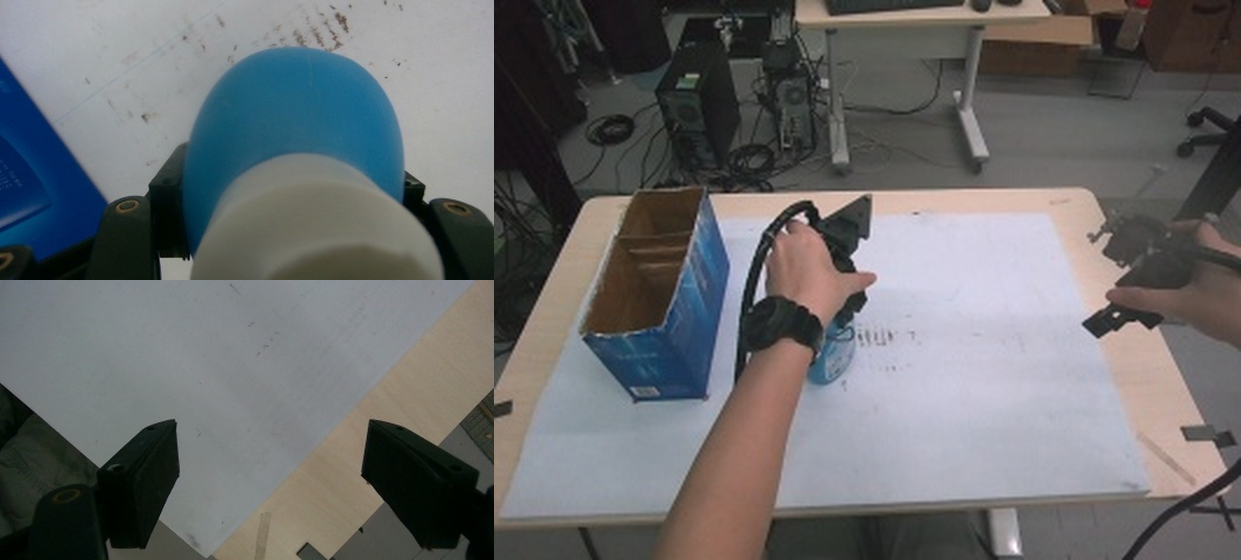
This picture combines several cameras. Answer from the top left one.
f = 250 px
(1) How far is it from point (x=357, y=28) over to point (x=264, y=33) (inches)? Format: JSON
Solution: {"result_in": 3}
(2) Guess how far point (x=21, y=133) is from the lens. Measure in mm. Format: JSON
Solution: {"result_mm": 197}
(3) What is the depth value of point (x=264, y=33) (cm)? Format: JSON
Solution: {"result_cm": 20}
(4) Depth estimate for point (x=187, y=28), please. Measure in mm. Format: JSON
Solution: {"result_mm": 204}
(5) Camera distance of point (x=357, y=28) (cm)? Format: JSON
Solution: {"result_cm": 20}
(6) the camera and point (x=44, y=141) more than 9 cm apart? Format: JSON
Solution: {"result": true}
